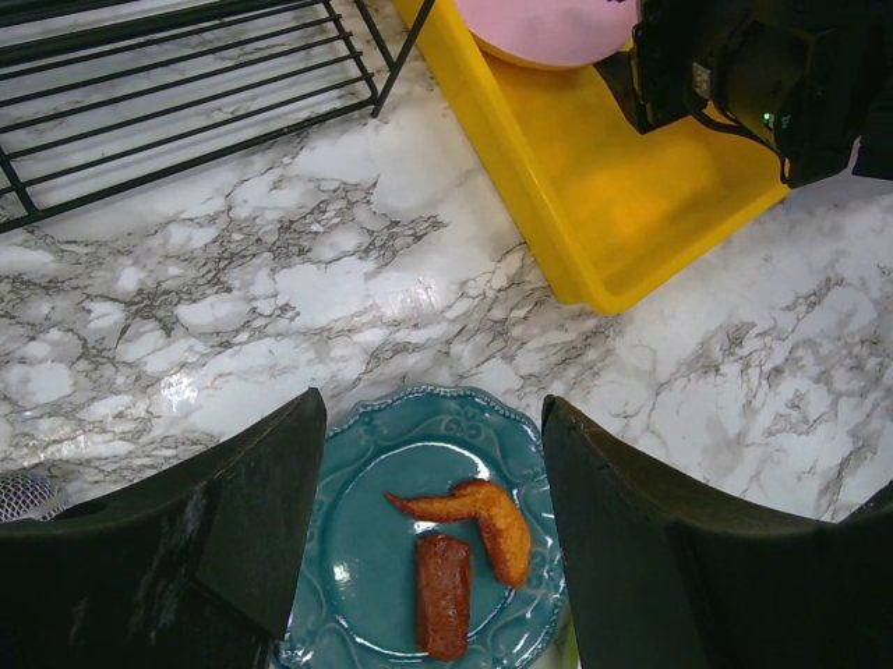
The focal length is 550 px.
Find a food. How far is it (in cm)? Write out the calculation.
Pixel: (441, 556)
Edges: (417, 597), (469, 597)
Span in the image = 469 - 417 = 52 px
Physical span ≈ 3.3 cm
Distance from the camera = focal length * physical span / span in the image = 550 * 3.3 / 52 = 34.9 cm
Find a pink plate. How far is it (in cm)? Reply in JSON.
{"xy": [537, 34], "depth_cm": 41.0}
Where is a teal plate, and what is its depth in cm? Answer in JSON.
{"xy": [423, 439], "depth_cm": 35.3}
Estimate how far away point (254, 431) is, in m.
0.116
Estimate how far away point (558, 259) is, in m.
0.378
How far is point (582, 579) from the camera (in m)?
0.107
